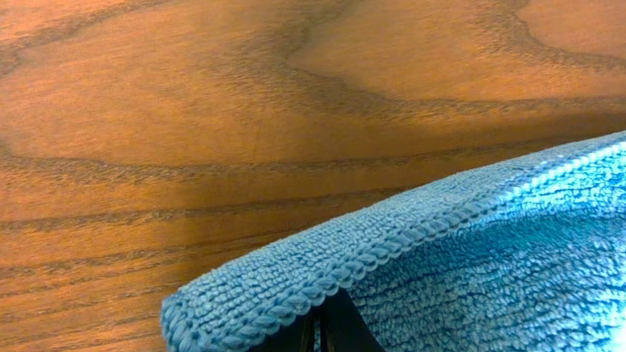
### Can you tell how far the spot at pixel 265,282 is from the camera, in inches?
Approximately 3 inches

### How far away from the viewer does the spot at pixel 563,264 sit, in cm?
Approximately 10 centimeters

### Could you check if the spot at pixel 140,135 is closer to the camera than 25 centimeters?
Yes

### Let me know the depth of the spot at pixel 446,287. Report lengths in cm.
Approximately 10 centimeters

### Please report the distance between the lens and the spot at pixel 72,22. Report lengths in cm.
Approximately 12 centimeters

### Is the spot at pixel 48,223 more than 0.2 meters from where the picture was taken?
No

